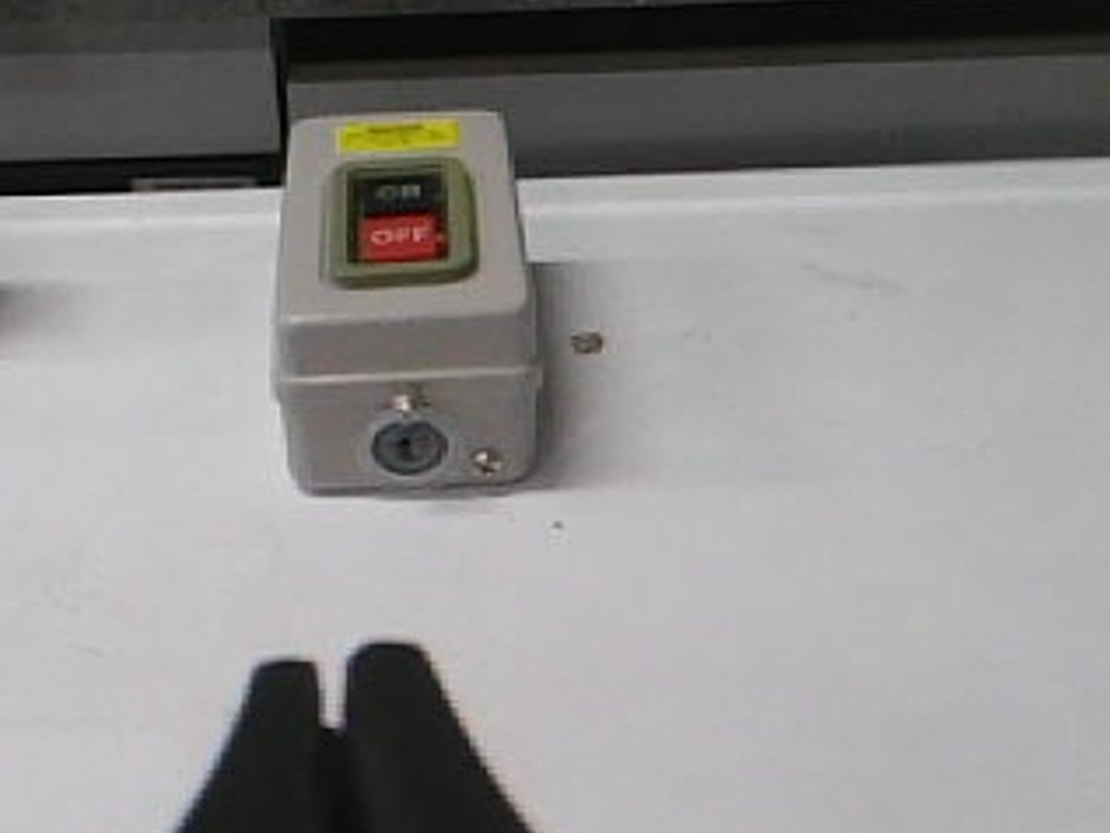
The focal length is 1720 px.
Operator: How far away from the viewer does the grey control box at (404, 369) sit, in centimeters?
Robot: About 37 cm
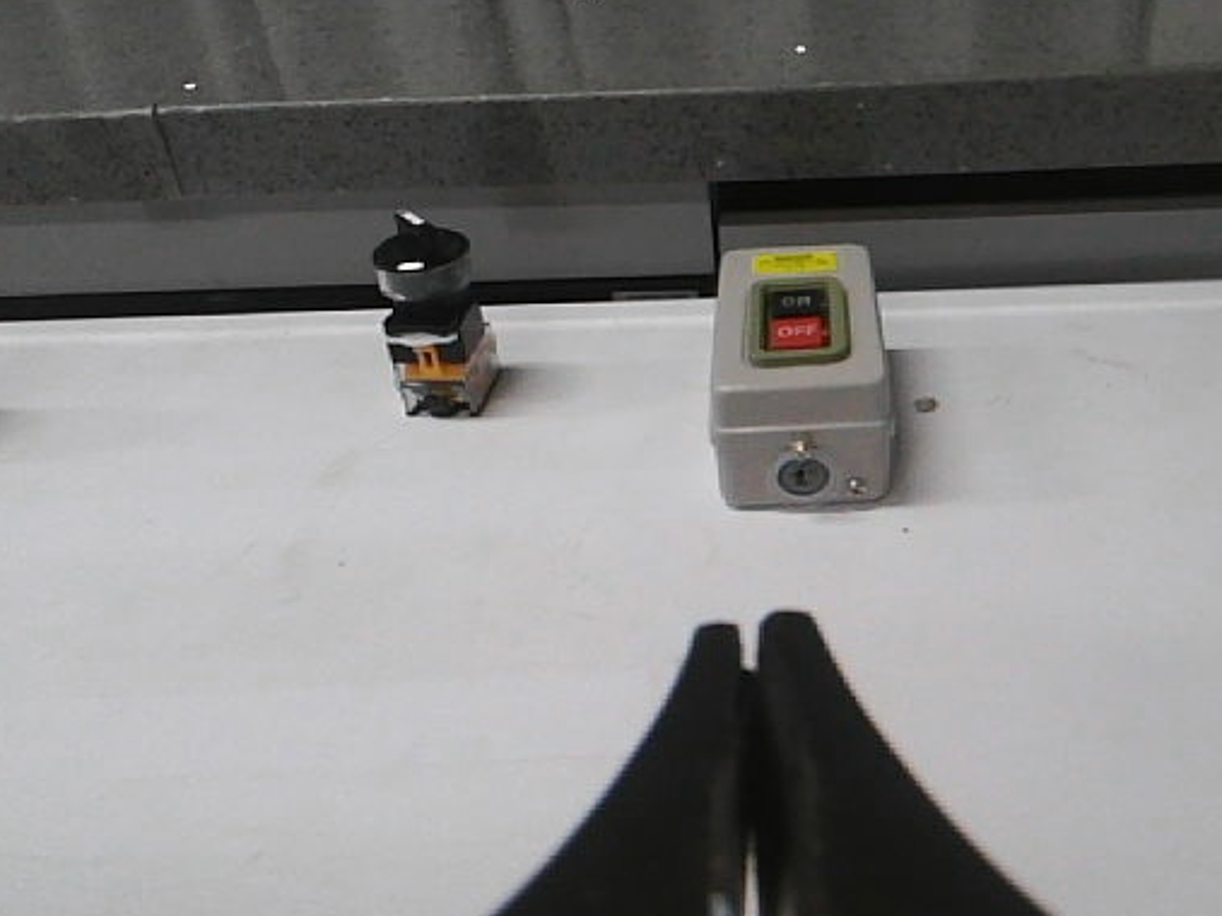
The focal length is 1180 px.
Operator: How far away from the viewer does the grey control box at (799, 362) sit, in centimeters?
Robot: About 38 cm
